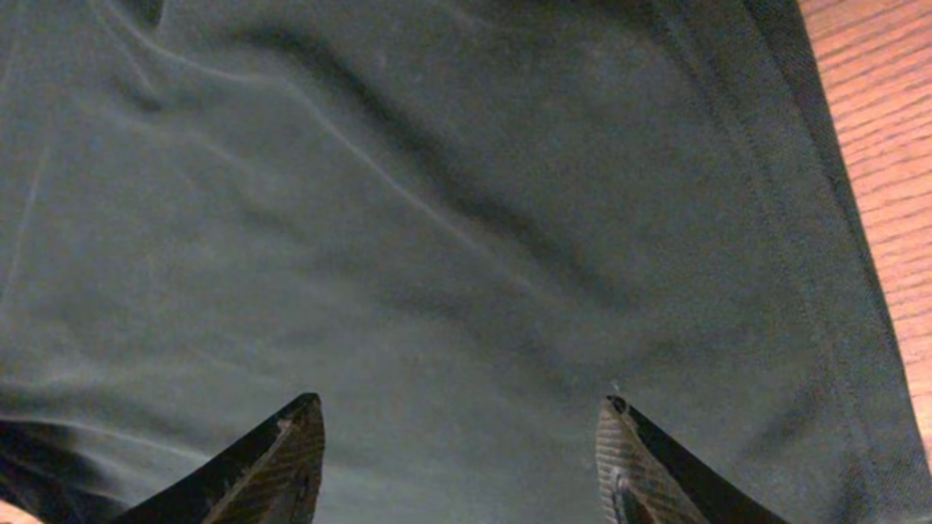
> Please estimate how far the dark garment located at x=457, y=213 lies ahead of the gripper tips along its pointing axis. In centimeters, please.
~10.4 cm
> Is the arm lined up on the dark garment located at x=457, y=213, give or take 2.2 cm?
Yes
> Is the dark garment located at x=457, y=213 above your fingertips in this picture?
Yes
